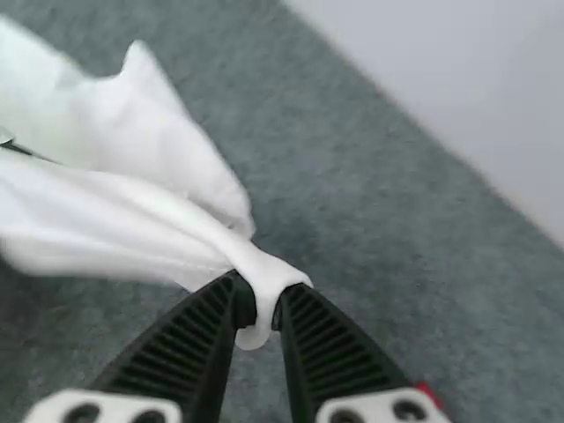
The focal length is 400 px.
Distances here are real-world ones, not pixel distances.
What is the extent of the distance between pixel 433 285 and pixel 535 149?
168 millimetres

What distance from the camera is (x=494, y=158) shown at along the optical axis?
16.93 inches

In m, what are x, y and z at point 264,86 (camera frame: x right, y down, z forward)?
(-0.025, -0.123, 0.391)

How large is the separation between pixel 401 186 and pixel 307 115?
0.400 feet

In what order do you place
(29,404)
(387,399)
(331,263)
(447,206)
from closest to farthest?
(387,399), (29,404), (331,263), (447,206)

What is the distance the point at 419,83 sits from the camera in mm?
419

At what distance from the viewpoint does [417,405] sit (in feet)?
0.24

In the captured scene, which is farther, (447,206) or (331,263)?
(447,206)

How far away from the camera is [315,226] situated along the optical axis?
37.5cm

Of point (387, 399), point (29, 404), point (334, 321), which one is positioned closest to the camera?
point (387, 399)

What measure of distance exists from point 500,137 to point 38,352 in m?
0.45

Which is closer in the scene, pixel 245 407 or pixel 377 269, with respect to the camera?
pixel 245 407

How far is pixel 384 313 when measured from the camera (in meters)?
0.38

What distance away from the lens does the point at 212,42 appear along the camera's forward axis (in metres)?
0.38

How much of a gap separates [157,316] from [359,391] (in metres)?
0.27

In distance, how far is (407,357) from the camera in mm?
372

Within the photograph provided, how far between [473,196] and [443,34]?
0.17 metres

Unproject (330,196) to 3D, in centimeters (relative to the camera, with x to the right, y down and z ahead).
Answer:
(3.9, -1.5, 38.7)

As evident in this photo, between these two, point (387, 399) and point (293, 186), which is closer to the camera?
point (387, 399)

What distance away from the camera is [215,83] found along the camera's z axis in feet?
1.23

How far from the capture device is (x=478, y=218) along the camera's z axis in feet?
1.43

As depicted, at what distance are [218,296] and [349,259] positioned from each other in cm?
27.5

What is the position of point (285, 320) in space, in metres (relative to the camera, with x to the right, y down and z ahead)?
(-0.001, 0.029, 0.107)
